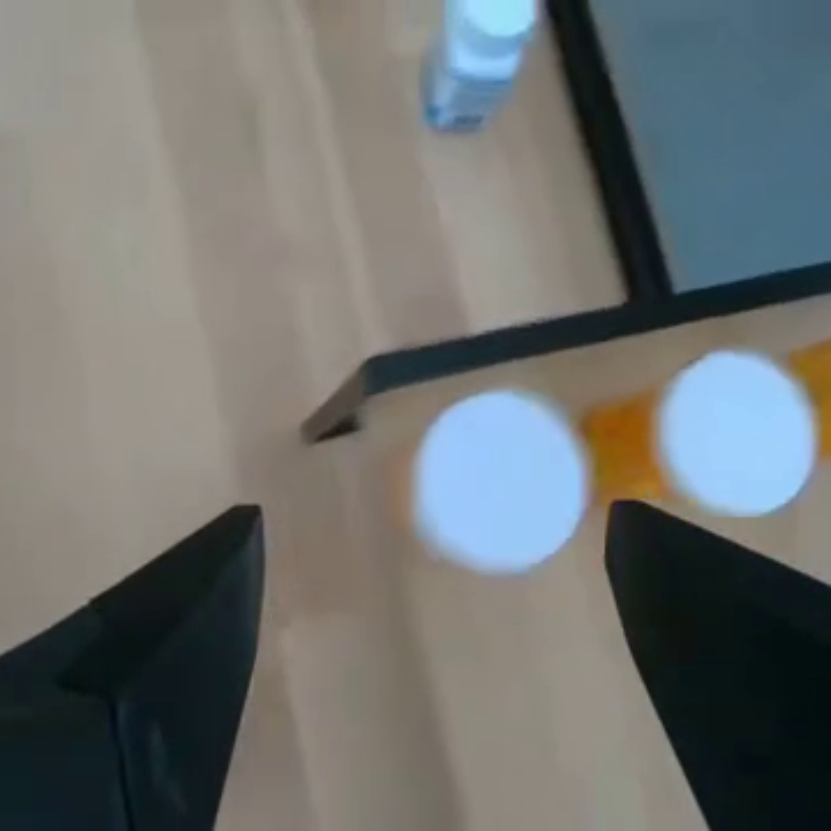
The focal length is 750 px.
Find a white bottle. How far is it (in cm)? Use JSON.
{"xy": [474, 58], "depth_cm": 37.1}
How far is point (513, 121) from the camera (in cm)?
43.8
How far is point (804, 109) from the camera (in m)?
1.516
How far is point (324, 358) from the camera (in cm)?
40.0
